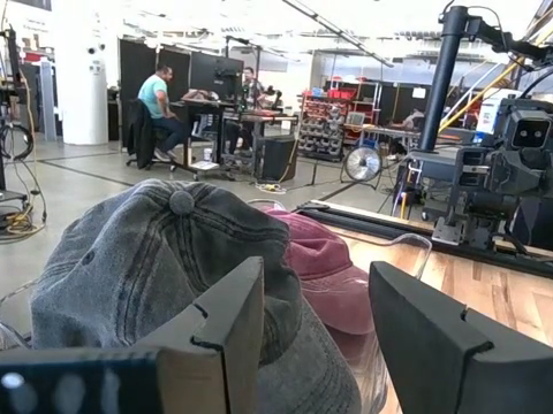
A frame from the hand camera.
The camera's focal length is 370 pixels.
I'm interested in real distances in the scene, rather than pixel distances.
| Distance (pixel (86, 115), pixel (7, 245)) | 104.1 in |
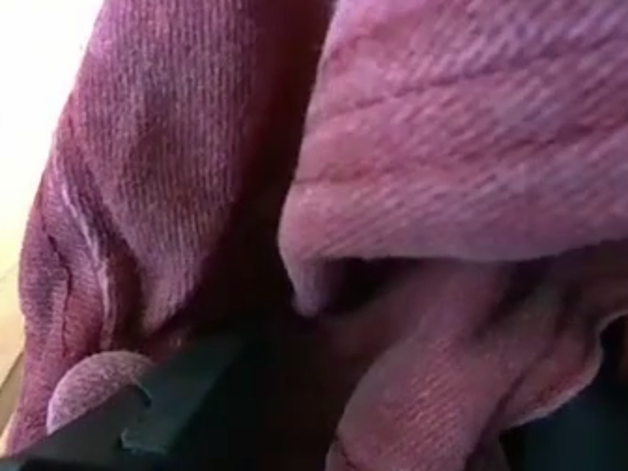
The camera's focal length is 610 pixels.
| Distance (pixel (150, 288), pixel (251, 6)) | 1.6 in |
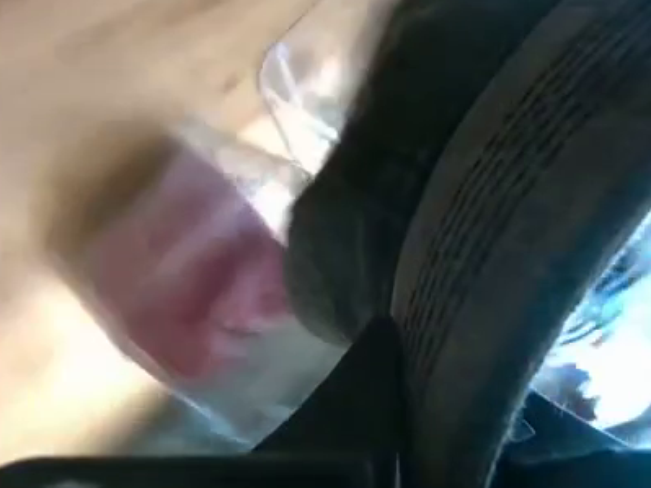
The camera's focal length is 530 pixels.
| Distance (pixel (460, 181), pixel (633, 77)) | 1.1 in |
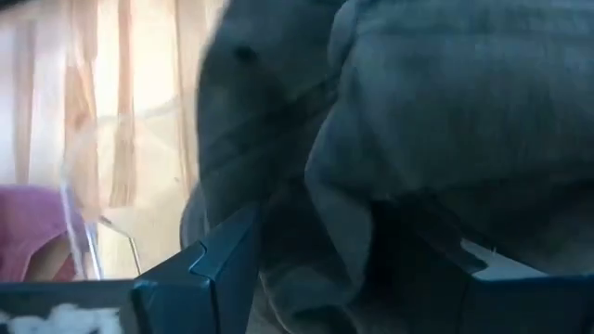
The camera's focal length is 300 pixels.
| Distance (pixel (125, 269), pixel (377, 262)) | 10.1 in |
